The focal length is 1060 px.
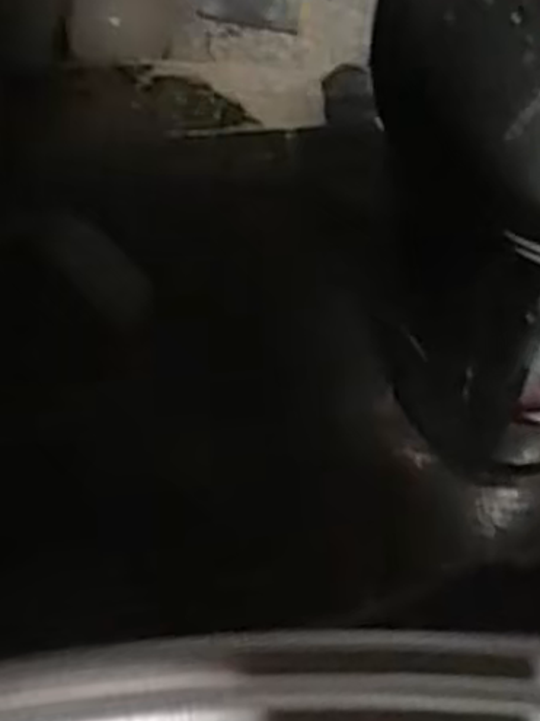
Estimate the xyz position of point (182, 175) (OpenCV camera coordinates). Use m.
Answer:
(-0.033, -0.071, 0.414)

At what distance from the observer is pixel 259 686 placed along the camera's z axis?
12.5 centimetres

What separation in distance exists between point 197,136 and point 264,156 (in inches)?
1.19

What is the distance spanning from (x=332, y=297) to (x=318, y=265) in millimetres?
13

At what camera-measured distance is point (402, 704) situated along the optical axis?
124 mm

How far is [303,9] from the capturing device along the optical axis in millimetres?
615

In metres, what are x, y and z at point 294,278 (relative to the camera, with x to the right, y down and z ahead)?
(0.010, -0.031, 0.406)

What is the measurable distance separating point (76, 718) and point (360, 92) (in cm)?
31.6

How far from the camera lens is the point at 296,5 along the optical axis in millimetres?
613

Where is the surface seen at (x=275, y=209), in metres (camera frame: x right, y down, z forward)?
(0.003, -0.057, 0.404)

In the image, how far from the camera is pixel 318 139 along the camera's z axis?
1.338ft

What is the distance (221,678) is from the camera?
0.411ft

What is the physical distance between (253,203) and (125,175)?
0.161ft

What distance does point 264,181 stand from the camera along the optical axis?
0.406 metres

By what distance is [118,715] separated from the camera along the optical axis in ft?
0.420

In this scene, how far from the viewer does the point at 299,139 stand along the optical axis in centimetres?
41.1
